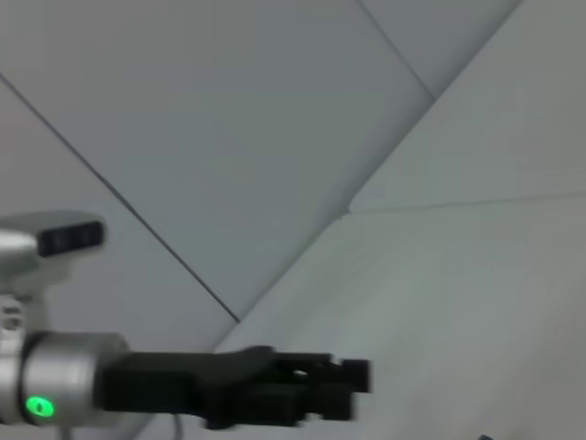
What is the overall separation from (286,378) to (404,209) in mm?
409

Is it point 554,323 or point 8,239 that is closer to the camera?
point 8,239

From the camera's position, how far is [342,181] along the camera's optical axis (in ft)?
3.282

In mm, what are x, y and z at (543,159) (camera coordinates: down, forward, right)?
(-53, 730, 218)

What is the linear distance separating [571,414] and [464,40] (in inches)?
27.07

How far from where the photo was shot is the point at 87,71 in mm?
858

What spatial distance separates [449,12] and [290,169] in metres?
0.295

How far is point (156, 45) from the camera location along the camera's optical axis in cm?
88.9

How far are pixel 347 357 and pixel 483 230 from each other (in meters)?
0.158

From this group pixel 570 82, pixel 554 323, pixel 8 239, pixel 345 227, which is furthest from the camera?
pixel 345 227

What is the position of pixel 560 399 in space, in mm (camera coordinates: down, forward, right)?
(105, 487, 155)

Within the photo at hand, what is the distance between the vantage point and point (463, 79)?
1034mm

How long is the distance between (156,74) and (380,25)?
0.959 ft

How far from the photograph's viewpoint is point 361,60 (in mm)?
1003

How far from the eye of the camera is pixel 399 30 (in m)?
1.023

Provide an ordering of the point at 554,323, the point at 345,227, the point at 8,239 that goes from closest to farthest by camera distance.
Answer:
the point at 8,239
the point at 554,323
the point at 345,227

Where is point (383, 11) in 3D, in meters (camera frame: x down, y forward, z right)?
(-0.254, 1.011, 0.110)

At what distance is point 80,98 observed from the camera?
857 mm

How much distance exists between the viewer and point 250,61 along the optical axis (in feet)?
3.079

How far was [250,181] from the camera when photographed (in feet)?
3.112

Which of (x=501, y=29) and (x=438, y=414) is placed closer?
(x=438, y=414)

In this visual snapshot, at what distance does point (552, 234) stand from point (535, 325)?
9.7 centimetres
